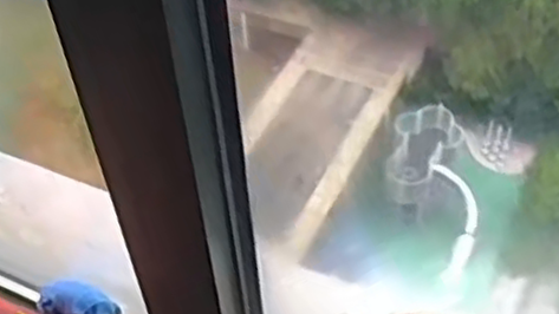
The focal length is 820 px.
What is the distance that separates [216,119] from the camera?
1.471ft

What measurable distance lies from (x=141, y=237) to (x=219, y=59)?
16.5cm

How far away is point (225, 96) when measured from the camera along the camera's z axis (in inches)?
17.72

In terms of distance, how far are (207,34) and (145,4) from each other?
4.9 centimetres

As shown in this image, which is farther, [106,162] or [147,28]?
[106,162]

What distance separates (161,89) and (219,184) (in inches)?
3.78

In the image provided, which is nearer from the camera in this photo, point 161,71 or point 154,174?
point 161,71

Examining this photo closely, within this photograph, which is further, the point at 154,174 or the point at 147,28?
the point at 154,174

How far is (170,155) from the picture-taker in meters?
0.442

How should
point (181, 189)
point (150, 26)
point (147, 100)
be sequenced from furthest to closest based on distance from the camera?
1. point (181, 189)
2. point (147, 100)
3. point (150, 26)

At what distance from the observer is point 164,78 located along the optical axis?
0.397 metres

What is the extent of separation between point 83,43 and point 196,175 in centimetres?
9.5

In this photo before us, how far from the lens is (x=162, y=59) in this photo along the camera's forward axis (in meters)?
0.387

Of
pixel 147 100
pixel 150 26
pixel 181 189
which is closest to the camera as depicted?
pixel 150 26

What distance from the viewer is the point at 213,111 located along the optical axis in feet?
1.450

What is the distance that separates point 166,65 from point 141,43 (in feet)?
0.051

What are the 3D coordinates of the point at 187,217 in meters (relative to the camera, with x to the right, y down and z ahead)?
(-0.054, 0.036, 0.482)

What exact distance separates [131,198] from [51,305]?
0.770ft

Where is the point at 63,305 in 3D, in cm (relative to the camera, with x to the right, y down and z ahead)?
(-18.0, 12.4, 67.8)

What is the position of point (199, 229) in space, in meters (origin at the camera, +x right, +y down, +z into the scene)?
(-0.048, 0.043, 0.487)

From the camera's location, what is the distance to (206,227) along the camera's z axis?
488mm

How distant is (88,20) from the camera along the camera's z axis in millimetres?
397

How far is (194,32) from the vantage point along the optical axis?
15.51 inches
